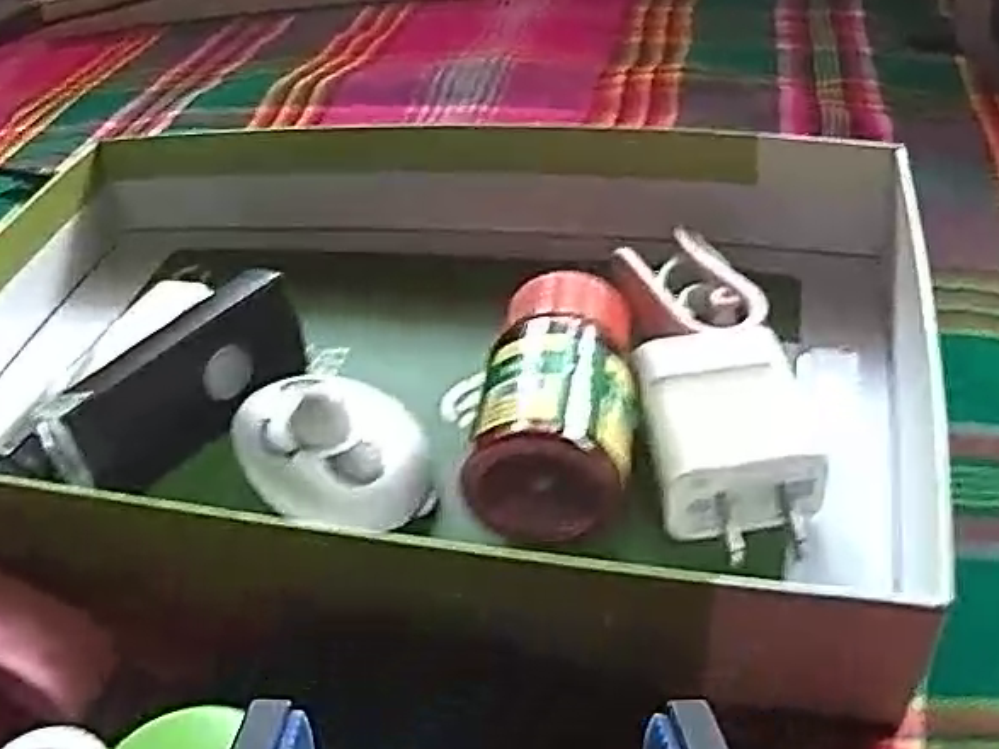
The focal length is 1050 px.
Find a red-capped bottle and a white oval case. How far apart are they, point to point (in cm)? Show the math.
Red-capped bottle: at (553, 416), depth ≈ 19.1 cm
White oval case: at (332, 450), depth ≈ 20.9 cm
Offset in the image plane ≈ 4.3 cm
Depth offset = 20.9 - 19.1 = 1.8 cm
Total distance = √(offset in the image plane² + depth offset²) = √(4.3² + 1.8²) = 4.7 cm
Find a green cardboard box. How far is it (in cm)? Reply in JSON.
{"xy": [307, 560], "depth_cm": 17.8}
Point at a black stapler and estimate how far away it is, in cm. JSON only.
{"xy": [162, 390], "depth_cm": 22.8}
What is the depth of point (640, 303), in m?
0.24
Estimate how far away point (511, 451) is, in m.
0.19
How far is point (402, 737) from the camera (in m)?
0.17
